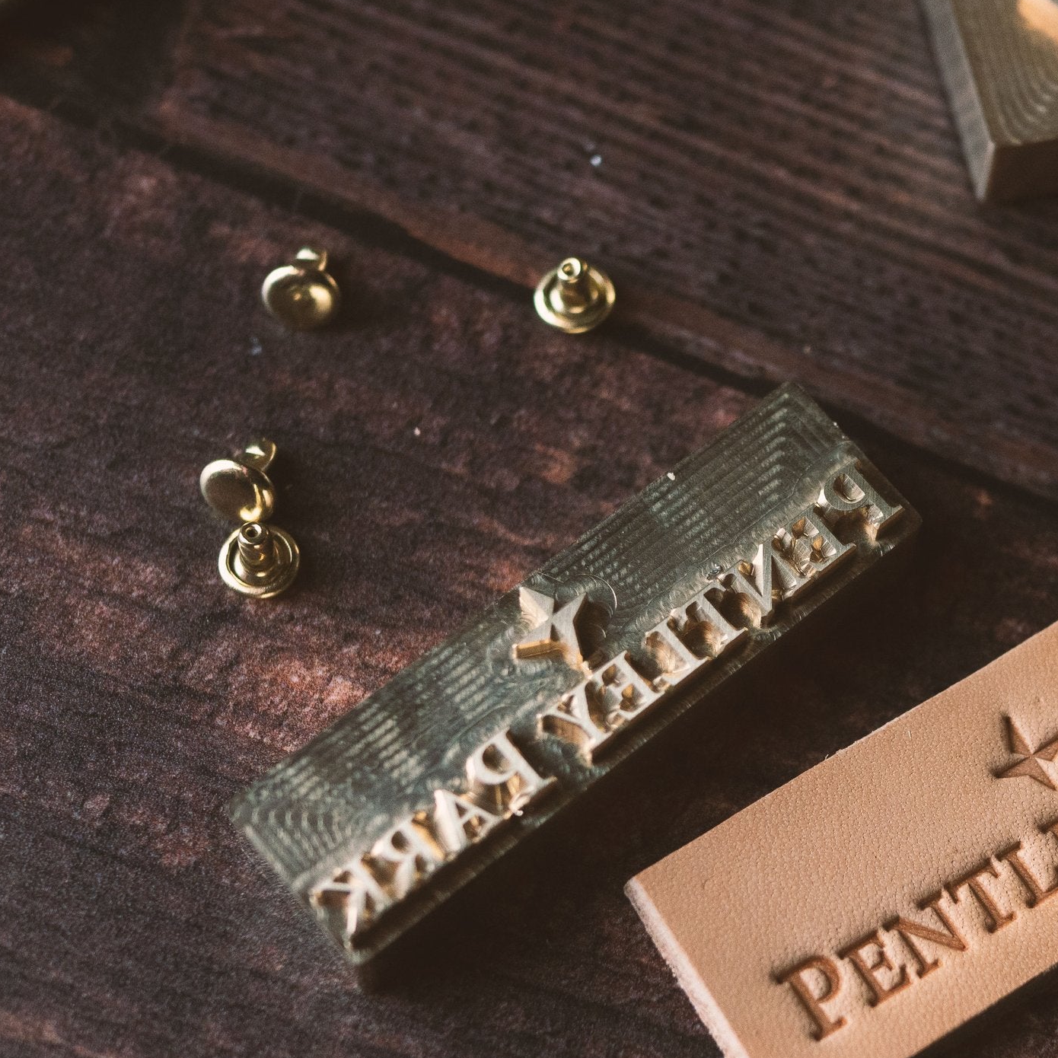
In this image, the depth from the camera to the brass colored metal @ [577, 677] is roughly 20.2 centimeters.
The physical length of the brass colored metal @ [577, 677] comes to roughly 6.0 centimeters.
